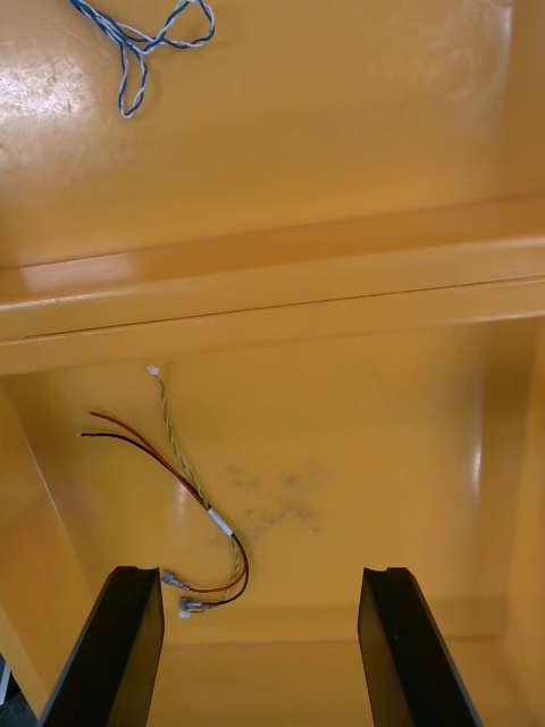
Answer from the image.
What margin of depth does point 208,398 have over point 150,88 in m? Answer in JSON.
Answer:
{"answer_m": 0.062}
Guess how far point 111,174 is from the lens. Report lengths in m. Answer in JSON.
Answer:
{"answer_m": 0.211}
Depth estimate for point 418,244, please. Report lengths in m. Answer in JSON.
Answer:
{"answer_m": 0.162}
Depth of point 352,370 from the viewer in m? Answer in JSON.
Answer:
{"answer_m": 0.246}
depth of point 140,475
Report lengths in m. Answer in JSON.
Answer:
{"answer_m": 0.283}
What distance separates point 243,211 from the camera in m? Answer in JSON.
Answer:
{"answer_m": 0.215}
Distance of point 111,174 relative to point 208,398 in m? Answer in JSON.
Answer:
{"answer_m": 0.126}
